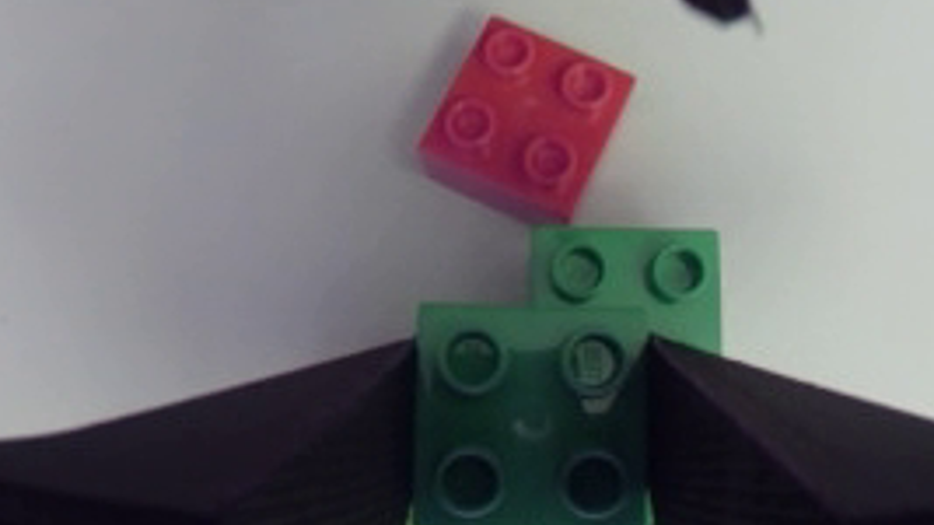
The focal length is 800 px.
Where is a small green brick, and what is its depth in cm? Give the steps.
Pixel: (648, 271)
Opposite edges: (529, 283), (717, 292)
Size in the image = √((717 - 529)² + (292 - 283)²) = 188 px
Real size ≈ 3.2 cm
Depth = focal length × real size / size in the image = 800 × 3.2 / 188 = 13.6 cm
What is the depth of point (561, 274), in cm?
12.9
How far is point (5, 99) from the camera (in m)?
0.17
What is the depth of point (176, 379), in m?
0.15
